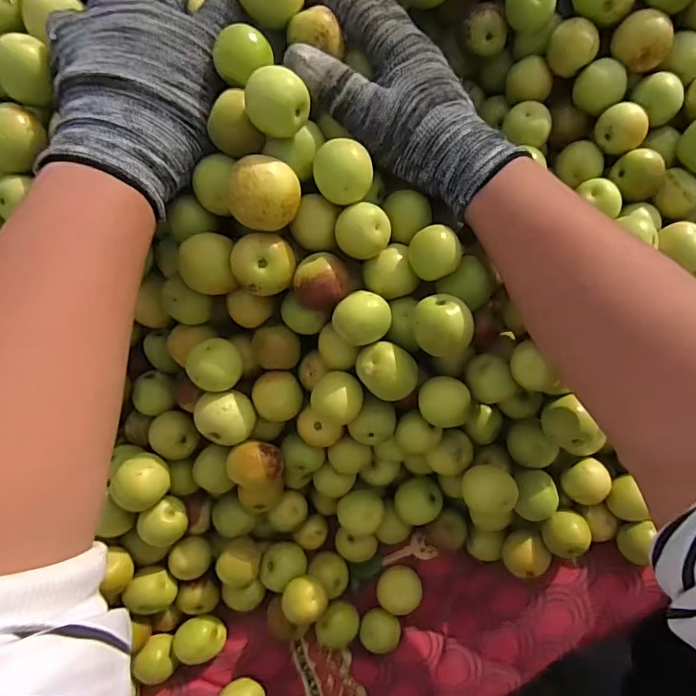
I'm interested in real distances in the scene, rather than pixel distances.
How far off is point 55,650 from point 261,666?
254mm

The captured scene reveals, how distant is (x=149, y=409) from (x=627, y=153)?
368 millimetres

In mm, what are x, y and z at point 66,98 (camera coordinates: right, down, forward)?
(-147, -131, 285)

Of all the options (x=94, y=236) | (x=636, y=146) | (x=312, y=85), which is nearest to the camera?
(x=94, y=236)

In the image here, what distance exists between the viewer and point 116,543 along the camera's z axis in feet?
1.178

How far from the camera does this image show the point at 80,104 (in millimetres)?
278

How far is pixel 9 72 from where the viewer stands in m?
0.307

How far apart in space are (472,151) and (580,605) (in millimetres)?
312

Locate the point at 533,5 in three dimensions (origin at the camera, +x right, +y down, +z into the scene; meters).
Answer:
(0.118, -0.215, 0.318)

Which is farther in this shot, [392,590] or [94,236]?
[392,590]

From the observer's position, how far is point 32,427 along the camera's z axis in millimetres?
205

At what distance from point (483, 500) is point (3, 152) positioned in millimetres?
356

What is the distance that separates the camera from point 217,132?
288 millimetres

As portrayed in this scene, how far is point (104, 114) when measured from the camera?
0.902 feet

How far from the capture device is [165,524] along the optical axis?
1.121 ft

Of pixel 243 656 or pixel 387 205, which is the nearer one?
pixel 387 205

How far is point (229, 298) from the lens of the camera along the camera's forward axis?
1.065 ft

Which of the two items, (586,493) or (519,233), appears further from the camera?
(586,493)

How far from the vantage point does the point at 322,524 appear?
0.391 m

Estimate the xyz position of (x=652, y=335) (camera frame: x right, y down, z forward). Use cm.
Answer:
(13.4, -0.5, 21.1)

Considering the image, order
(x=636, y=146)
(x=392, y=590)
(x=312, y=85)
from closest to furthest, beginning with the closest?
(x=312, y=85), (x=636, y=146), (x=392, y=590)

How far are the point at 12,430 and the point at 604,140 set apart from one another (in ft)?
1.193

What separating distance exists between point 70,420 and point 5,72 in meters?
0.218
